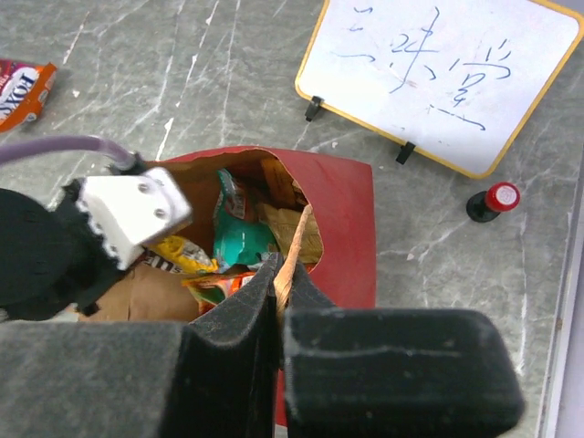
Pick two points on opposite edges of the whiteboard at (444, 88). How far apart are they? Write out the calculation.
Real span ≈ 32.0 cm
Opposite edges: (296, 88), (547, 88)
Apparent span = 547 - 296 = 251 px
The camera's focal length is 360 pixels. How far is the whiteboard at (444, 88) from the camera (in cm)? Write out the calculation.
Depth = focal length * real span / apparent span = 360 * 32.0 / 251 = 45.9 cm
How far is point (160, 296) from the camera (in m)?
0.442
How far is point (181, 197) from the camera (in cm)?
25.1
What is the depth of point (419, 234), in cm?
49.7
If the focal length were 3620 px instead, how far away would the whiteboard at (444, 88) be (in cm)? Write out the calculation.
Depth = focal length * real span / apparent span = 3620 * 32.0 / 251 = 461.5 cm
